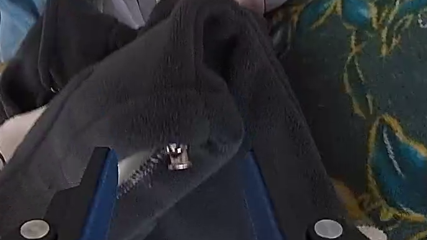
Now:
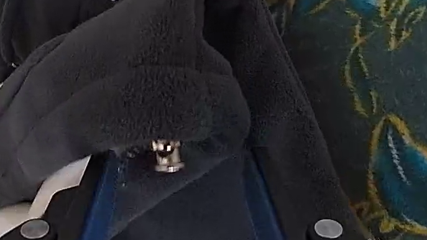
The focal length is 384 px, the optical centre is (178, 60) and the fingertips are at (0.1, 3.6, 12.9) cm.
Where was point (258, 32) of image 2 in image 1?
[253, 55]
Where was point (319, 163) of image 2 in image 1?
[313, 167]
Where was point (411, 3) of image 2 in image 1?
[400, 11]
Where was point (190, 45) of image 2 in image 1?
[190, 71]
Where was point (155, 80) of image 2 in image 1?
[164, 100]
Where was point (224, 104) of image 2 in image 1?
[219, 116]
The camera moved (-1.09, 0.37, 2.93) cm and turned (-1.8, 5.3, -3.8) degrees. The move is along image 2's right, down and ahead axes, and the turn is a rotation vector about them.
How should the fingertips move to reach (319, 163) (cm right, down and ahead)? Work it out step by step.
In image 1: (313, 167)
Lens distortion: noticeable, but triangulation still works here
With the camera's turn undone = (313, 167) rotated by (1.8, -5.3, 3.8) degrees = (267, 159)
Disparity in x = 267 − 319 = -52 px
Pixels from centre = 267 − 178 = 89 px
Depth = (focal length × move right − pixels from centre × move ahead) / disparity = (384 × (-1.09) − 89 × 2.93) / (-52) = (-418.56 − 260.77) / (-52) = -679.33 / (-52) = 13.1 cm
Right of the camera ≈ 5.2 cm
Down from the camera ≈ 3.8 cm
Offset = (right, down, depth) − fingertips = (5.2, 3.8, 13.1) − (0.1, 3.6, 12.9) = (5.1, 0.2, 0.2) cm
Would the fingertips close on that exact spot? no
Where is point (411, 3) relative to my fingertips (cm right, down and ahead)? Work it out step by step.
In image 1: (400, 11)
Lens distortion: too large to triangulate
Estimated depth ≈ 16.6 cm
Right of the camera ≈ 11.8 cm
Down from the camera ≈ -2.9 cm
Offset = (right, down, depth) − fingertips = (11.8, -2.9, 16.6) − (0.1, 3.6, 12.9) = (11.7, -6.5, 3.7) cm
Would the fingertips close on that exact spot? no
